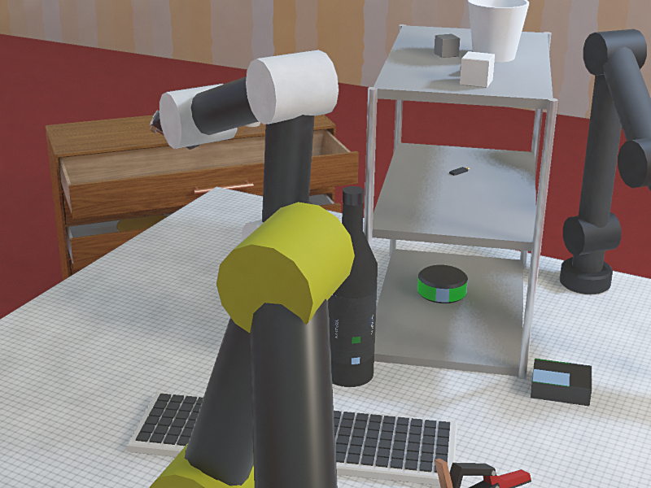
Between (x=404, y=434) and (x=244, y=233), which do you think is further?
(x=244, y=233)

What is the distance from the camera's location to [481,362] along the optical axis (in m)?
1.541

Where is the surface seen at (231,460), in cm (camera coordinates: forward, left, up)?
(106.2, 9.9, -22.8)

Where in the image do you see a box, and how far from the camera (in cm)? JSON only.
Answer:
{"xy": [561, 381], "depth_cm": 146.6}

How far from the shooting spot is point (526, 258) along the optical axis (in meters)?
1.857

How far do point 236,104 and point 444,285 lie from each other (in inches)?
19.28

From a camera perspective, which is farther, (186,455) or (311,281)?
(186,455)

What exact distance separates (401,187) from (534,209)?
21.4 cm

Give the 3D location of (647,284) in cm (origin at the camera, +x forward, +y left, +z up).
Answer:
(181.2, -57.8, -7.2)

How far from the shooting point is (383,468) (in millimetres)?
1305

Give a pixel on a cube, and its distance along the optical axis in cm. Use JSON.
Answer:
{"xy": [447, 45], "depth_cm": 152.5}

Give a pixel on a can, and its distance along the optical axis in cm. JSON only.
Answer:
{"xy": [442, 284], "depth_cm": 169.7}

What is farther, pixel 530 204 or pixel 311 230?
pixel 530 204

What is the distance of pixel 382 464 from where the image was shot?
1309mm

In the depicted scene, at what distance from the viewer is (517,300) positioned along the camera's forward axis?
1.722 meters

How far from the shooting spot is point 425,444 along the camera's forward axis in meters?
1.348

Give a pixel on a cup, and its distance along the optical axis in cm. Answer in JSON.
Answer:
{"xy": [497, 27], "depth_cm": 148.1}

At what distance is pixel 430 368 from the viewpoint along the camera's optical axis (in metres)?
1.551

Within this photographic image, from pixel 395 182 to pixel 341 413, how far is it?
414 millimetres

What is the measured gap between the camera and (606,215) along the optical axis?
68.18 inches

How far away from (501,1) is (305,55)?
35.8 cm
